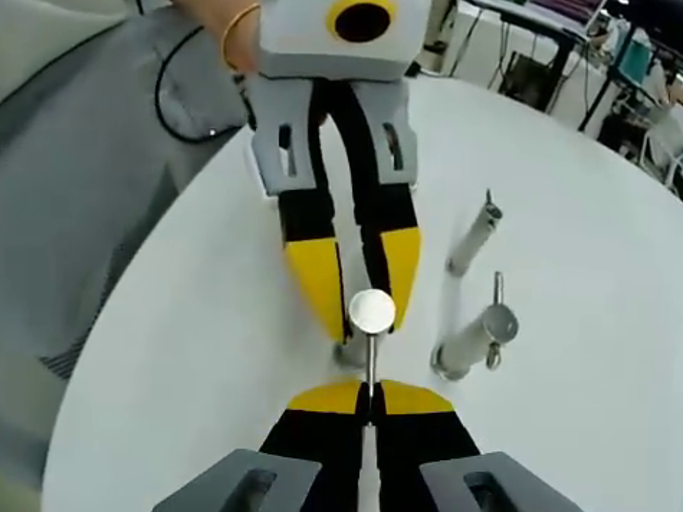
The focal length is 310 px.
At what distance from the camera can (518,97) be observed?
1737mm

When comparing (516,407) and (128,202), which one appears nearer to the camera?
(516,407)

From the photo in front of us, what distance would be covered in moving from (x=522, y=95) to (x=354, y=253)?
2281 mm

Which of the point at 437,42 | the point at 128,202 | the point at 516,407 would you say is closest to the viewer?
the point at 516,407

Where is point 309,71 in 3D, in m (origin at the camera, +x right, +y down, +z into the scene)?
(-0.016, -0.086, 0.123)

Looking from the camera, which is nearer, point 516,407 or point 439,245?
point 516,407

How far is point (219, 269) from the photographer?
0.197 metres

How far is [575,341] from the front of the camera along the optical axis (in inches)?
7.14

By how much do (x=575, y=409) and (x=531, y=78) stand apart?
2273 millimetres

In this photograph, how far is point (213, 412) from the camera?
14.5 cm

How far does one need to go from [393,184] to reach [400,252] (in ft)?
0.106

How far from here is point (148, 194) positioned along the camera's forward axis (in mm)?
261

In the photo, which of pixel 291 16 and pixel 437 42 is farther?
pixel 437 42

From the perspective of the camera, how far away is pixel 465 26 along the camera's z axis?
1.338m

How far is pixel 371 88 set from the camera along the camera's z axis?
5.50 inches

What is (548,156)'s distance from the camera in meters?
0.332

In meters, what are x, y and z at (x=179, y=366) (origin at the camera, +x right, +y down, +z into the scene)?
(-0.099, 0.066, 0.157)

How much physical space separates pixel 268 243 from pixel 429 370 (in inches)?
5.39

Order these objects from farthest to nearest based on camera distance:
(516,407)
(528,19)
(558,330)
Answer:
(528,19), (558,330), (516,407)

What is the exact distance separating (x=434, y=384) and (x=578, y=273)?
0.183m

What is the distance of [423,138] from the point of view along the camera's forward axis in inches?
12.11

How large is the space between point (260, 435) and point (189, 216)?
6.65 inches

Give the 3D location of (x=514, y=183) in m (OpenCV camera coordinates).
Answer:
(0.183, -0.077, 0.283)
